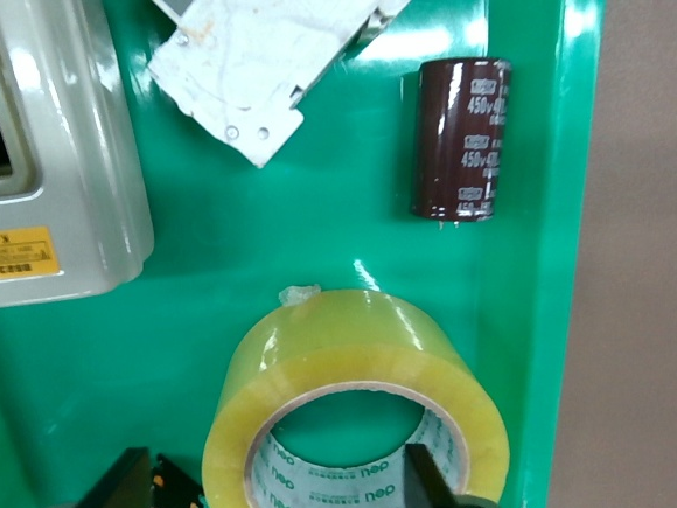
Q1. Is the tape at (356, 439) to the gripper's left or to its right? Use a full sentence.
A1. In the photo, the tape at (356, 439) is found to the right of the gripper.

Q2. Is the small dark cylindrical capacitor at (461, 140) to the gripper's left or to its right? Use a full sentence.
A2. In the photo, the small dark cylindrical capacitor at (461, 140) is found to the right of the gripper.

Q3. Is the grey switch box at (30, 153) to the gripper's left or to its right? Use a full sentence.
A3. In the photo, the grey switch box at (30, 153) is found to the left of the gripper.

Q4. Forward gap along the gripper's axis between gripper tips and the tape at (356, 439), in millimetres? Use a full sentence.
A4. Ignoring sideways offset, the tape at (356, 439) is ahead of the fingertips along the tool axis by 49mm.

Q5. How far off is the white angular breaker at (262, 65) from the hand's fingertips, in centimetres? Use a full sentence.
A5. The straight-line distance between the gripper tips and the white angular breaker at (262, 65) is 13.0cm.

